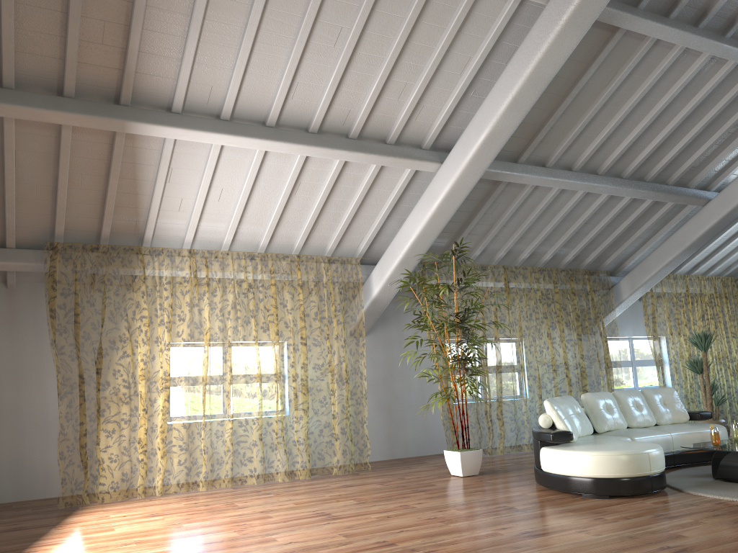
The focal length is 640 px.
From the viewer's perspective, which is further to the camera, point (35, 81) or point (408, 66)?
point (408, 66)

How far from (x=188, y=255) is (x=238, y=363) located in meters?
2.64

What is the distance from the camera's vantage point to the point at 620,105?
7052 mm

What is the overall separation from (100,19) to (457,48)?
3016mm

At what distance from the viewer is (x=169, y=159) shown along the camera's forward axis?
19.6ft

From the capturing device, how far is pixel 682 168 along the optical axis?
832 cm

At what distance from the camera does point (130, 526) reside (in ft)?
16.4

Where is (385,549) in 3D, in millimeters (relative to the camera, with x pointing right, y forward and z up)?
(99, 3910, -1673)

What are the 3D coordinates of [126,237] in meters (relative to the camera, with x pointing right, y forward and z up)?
(-2.58, 6.79, 0.42)

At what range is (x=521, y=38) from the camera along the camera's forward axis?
19.5 feet

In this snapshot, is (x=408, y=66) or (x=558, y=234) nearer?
(x=408, y=66)

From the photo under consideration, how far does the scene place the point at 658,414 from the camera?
7147mm

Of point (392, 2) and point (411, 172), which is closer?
point (392, 2)

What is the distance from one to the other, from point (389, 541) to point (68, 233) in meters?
4.56

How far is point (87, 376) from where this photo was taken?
45.8 ft

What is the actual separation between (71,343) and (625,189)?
1180 cm

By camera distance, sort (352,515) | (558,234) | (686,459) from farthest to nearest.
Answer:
(558,234) > (686,459) > (352,515)

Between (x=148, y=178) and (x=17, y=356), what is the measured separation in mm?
2502

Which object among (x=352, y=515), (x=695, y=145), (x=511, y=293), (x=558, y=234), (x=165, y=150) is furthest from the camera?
(x=511, y=293)

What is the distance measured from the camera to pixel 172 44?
5.11 metres

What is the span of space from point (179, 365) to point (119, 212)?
25.1 ft

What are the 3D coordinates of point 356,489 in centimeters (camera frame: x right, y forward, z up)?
(-12, 622, -208)

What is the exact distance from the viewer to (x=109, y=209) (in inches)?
249
